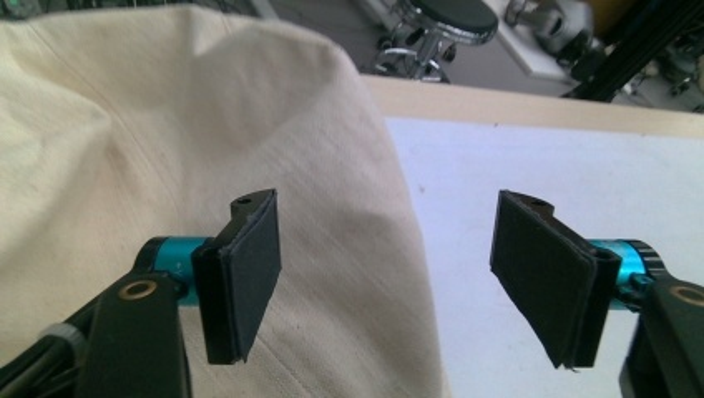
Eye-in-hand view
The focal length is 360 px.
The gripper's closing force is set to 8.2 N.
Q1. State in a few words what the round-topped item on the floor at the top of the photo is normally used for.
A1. Sitting on

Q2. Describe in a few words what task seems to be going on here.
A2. Robot gripper handling beige cloth

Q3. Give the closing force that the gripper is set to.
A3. 8.2 N

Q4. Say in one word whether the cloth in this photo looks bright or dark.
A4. Bright

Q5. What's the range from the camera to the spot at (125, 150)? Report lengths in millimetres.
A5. Approximately 181 mm

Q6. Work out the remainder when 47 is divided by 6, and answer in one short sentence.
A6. The remainder is 5.

